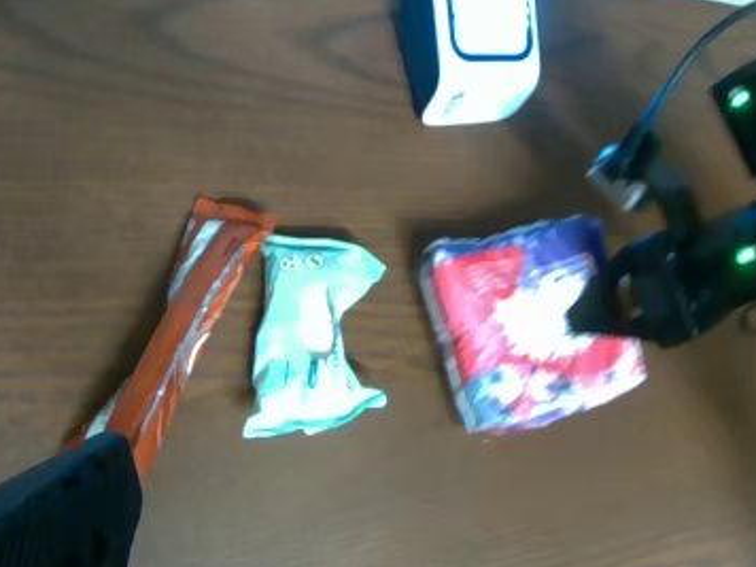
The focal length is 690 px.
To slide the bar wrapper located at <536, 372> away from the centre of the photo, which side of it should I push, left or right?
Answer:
left
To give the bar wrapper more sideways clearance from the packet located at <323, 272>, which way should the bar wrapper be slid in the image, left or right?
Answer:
right
